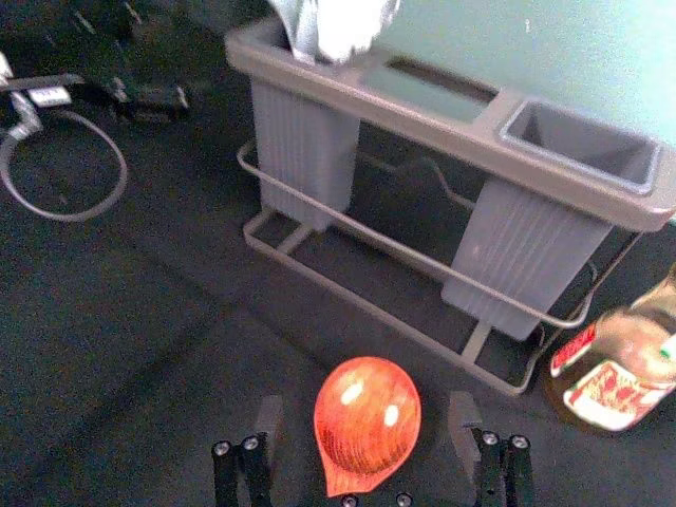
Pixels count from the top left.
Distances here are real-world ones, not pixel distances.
distance from pixel [146, 337] to pixel [381, 157]?
0.287 m
Estimate the camera's range to pixel [146, 337].
0.289 m
Compute the depth of pixel [149, 481] in camera coordinates.
0.232 m
Say which is more distant from the camera: pixel [148, 132] or pixel [155, 381].
Pixel [148, 132]
Measure pixel [148, 132] to pixel [405, 133], straight line.
0.337 m
What's the camera depth reading for pixel [411, 111]?
0.192 m
